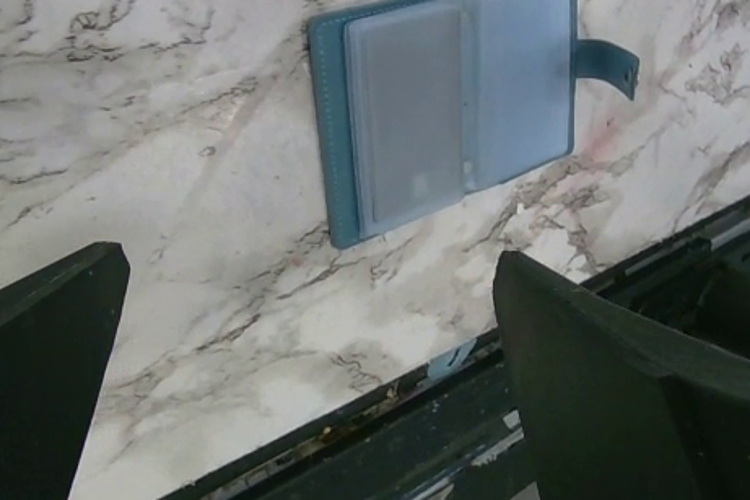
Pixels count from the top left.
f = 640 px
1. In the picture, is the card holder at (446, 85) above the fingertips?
yes
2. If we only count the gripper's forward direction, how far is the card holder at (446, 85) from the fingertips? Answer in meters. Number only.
0.134
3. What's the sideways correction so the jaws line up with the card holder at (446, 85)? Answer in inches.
2.3 to the right
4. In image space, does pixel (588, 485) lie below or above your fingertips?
below
